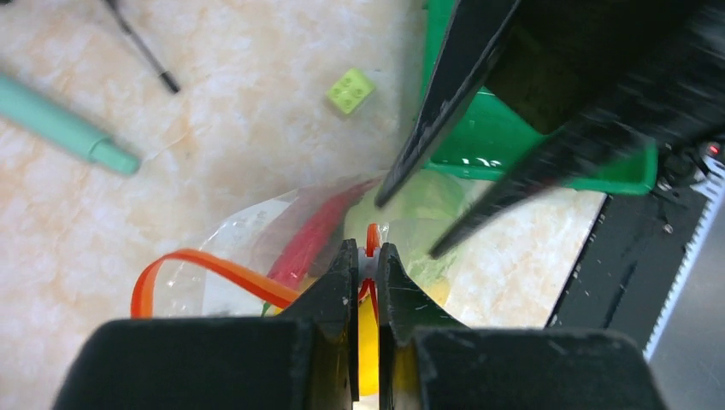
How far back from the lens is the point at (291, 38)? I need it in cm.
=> 39.7 cm
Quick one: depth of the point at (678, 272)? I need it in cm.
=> 43.4 cm
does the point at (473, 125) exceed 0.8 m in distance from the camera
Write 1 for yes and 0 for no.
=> 0
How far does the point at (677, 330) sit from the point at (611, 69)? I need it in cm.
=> 47.1 cm
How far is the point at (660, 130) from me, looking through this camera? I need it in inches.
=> 3.9 in
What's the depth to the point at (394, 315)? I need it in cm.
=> 7.7 cm
